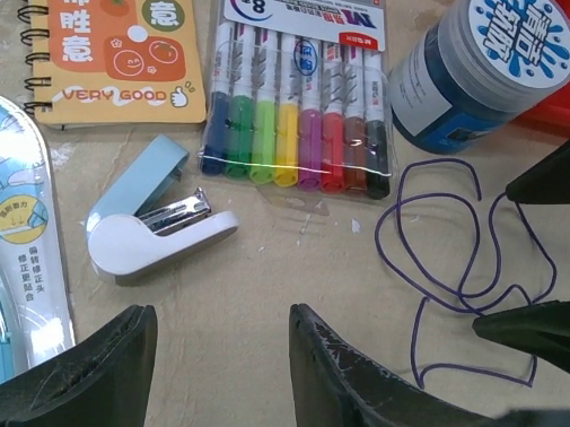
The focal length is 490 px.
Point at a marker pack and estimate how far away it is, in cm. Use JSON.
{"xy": [297, 136], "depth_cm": 24.6}
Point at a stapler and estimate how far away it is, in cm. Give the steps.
Pixel: (141, 237)
Endpoints: (117, 179), (176, 259)
Size in pixels = √((176 - 117)² + (259 - 179)²) = 99 px
Actual size ≈ 4.3 cm
Depth = focal length · actual size / size in pixels = 490 · 4.3 / 99 = 21.3 cm
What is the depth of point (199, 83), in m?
0.243
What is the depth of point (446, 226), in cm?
26.9
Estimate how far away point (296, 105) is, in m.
0.250
